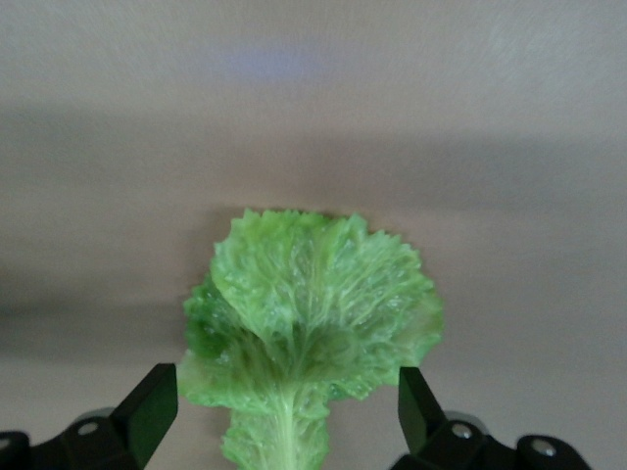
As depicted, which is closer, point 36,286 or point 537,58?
point 537,58

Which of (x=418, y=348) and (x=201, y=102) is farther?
(x=418, y=348)

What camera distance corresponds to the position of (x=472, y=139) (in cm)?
15.4

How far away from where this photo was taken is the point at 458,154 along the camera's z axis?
0.513ft

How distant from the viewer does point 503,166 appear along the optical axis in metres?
0.159

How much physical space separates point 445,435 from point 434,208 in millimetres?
93

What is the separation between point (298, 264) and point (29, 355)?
0.471 ft

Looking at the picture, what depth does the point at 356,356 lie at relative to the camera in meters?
0.171

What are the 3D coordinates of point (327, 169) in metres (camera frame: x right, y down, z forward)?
(0.005, -0.028, 0.157)

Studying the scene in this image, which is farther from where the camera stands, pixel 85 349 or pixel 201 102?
pixel 85 349

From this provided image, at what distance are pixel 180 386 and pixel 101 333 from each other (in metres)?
0.047

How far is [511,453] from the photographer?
100 millimetres

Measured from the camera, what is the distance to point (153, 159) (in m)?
0.152

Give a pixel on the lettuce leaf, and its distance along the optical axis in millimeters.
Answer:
(313, 305), 162 millimeters

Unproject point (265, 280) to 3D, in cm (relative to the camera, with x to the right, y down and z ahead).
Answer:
(-2.0, 1.8, 15.3)

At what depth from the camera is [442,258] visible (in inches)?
6.88

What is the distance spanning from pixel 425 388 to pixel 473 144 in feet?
0.320

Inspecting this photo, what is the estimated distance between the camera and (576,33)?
0.141m
